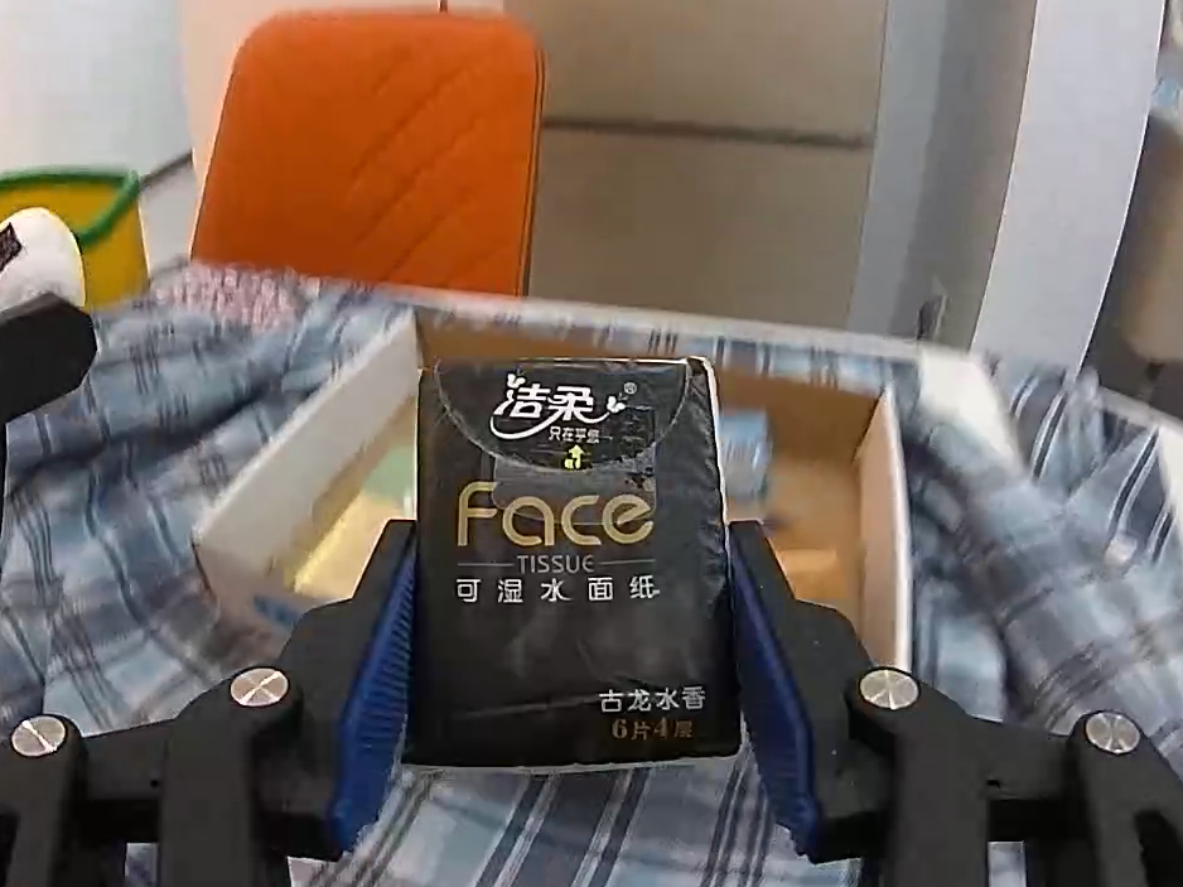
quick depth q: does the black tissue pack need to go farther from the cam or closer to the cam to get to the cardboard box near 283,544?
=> farther
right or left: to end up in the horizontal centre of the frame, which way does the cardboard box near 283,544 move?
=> right
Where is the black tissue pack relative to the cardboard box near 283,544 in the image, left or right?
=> right
